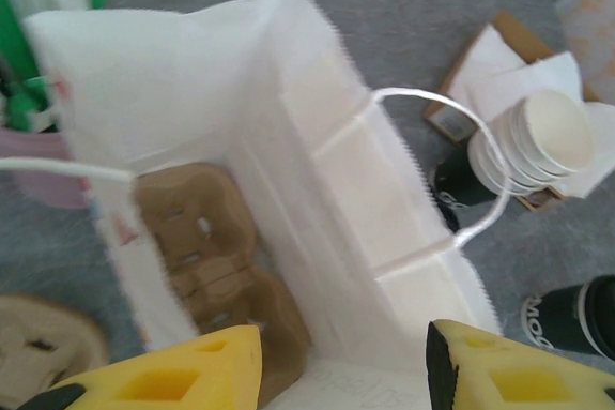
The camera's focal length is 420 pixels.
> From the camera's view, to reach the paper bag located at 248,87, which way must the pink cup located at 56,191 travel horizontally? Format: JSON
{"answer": "right"}
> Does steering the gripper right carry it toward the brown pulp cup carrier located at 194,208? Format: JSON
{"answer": false}
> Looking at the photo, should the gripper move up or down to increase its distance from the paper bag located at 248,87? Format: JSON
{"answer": "down"}
